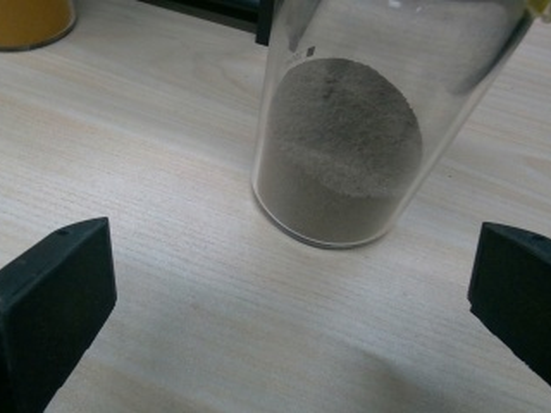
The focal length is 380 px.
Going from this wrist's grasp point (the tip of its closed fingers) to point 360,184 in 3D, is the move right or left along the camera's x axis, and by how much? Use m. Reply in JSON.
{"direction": "right", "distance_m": 0.020}

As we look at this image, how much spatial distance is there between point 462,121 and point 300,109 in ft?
0.136

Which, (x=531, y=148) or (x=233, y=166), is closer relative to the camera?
(x=233, y=166)

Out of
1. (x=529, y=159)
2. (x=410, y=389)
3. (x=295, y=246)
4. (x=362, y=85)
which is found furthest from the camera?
(x=529, y=159)

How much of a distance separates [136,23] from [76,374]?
0.186 m

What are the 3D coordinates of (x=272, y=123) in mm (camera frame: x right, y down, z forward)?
(-1, -24, 107)

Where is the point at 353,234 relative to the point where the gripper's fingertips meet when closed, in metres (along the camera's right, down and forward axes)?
(0.022, 0.003, 0.011)

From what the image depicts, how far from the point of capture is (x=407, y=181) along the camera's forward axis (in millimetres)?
110

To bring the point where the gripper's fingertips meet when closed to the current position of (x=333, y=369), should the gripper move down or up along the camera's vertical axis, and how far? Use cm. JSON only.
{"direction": "down", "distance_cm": 3.9}

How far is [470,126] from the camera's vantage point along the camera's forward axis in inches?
7.34

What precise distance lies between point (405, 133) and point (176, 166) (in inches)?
3.45

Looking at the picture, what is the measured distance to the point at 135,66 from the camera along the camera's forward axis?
0.181m

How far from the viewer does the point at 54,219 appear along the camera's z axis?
0.122 meters

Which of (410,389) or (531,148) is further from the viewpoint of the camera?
(531,148)

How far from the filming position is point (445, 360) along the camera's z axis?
0.112m

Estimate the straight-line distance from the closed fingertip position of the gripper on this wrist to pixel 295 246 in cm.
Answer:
1.9

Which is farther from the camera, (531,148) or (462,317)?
(531,148)

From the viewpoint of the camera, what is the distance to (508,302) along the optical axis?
3.11 inches

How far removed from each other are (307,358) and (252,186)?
0.065 metres

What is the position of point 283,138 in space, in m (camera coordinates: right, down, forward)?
(0.002, -0.019, 0.106)

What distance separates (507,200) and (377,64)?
11.1 cm

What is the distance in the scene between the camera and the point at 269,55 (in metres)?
0.101

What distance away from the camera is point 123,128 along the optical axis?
154 mm

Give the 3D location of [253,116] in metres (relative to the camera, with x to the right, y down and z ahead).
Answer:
(-0.010, -0.041, 0.169)

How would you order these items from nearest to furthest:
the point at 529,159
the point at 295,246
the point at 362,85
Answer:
1. the point at 362,85
2. the point at 295,246
3. the point at 529,159

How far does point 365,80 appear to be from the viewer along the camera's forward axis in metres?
0.083
